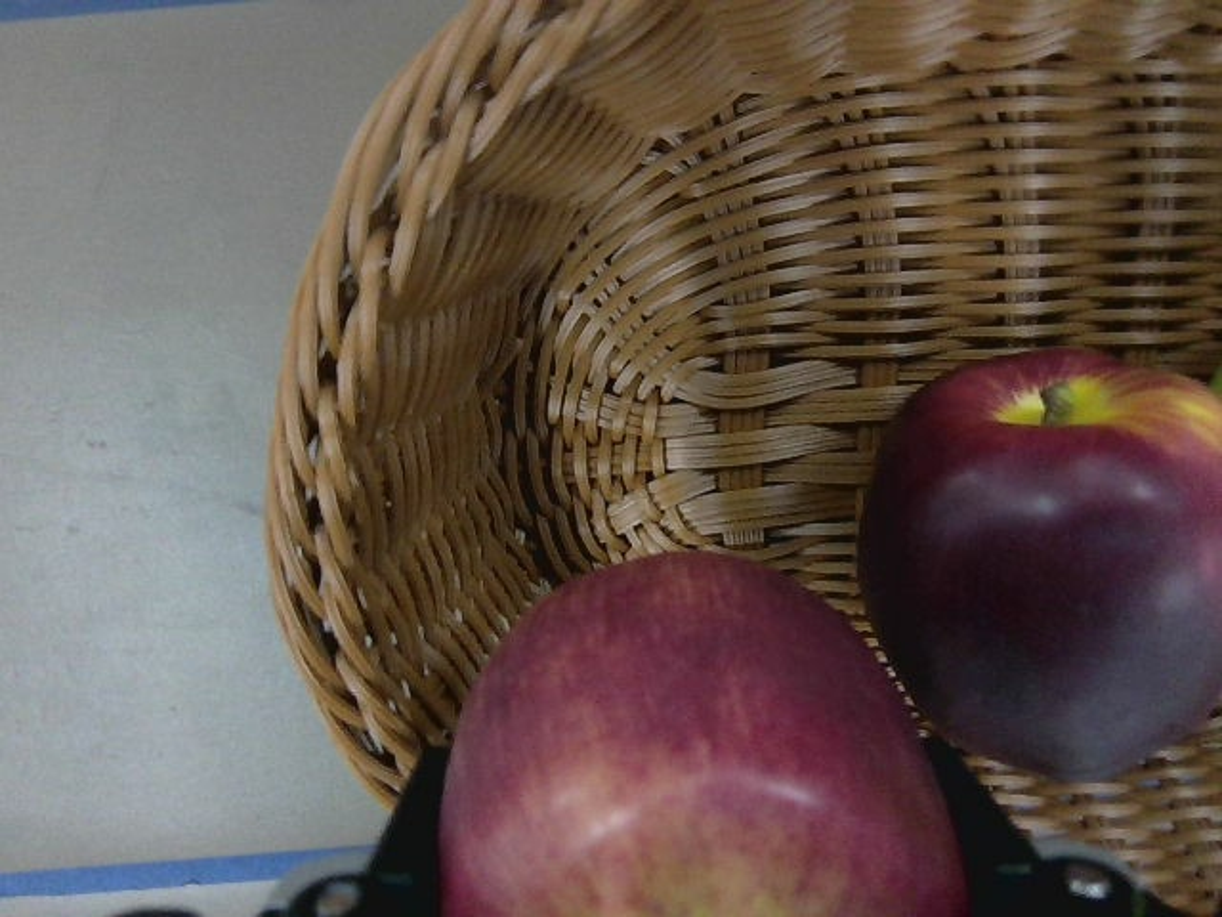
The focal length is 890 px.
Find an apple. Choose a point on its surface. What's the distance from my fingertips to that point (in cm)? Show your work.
Where the fingertips would meet: pixel (680, 778), depth ≈ 16.0 cm
Apple: pixel (684, 740), depth ≈ 12.3 cm
Forward = object depth − fingertip depth = 12.3 − 16.0 = -3.7 cm
Right of the fingertips ≈ -0.2 cm
Down from the fingertips ≈ -1.9 cm
Total distance = √(forward² + right² + down²) = √((-3.7)² + (-0.2)² + (-1.9)²) = 4.2 cm
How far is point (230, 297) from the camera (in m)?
0.212
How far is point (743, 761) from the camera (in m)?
0.121
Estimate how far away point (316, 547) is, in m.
0.161
